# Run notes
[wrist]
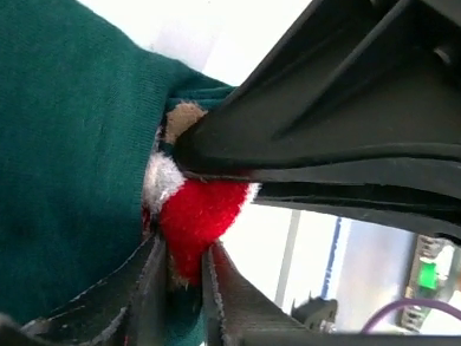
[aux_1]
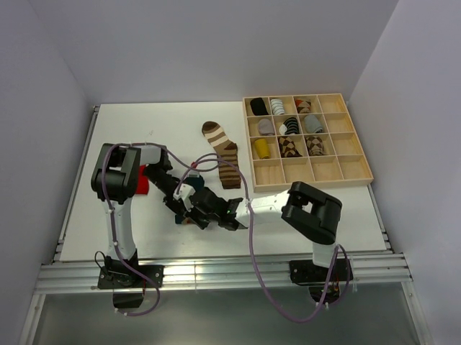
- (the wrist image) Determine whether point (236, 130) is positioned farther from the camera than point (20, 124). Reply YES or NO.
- YES
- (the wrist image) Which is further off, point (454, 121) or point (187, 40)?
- Point (187, 40)
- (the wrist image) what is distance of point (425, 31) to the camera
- 4.6 in
